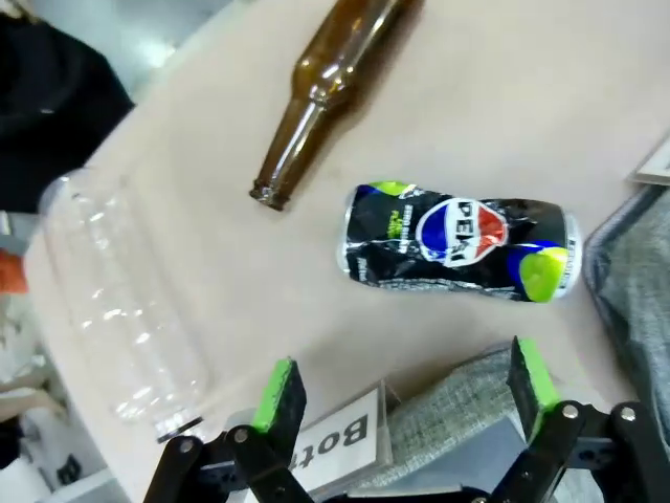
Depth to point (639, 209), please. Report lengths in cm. 19.3 cm
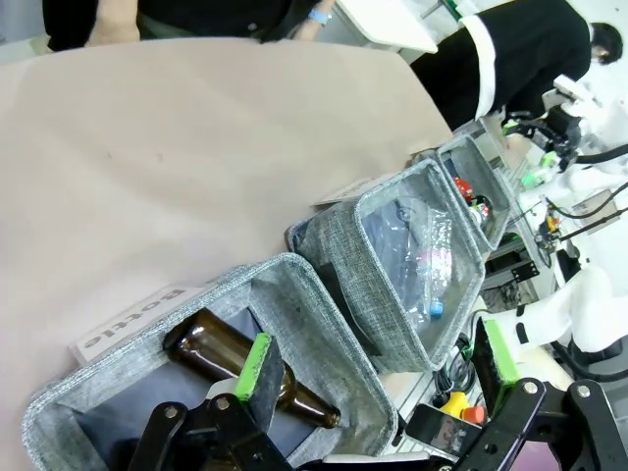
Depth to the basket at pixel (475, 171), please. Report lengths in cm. 82.3 cm
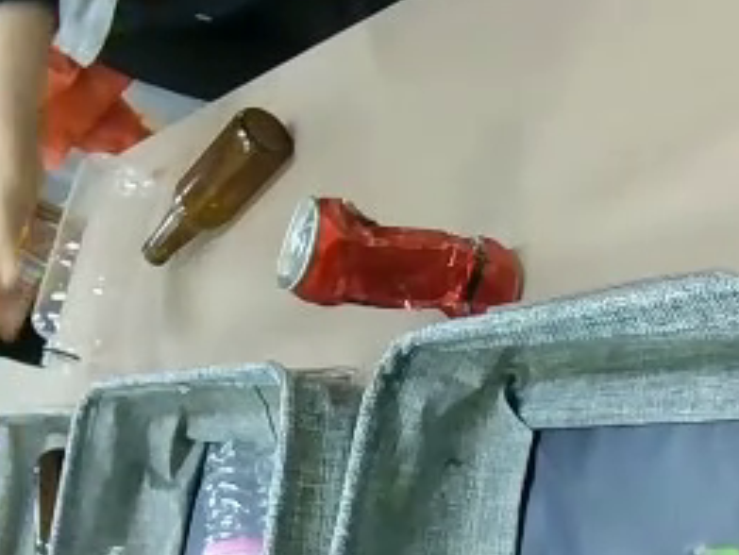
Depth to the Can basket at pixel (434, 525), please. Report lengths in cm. 50.3 cm
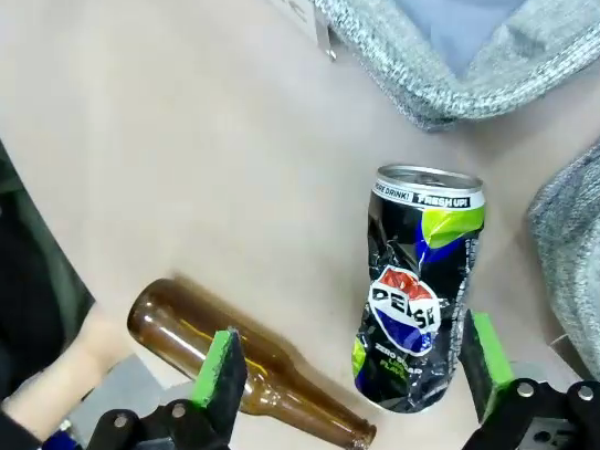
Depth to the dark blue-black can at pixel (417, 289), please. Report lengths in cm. 18.5 cm
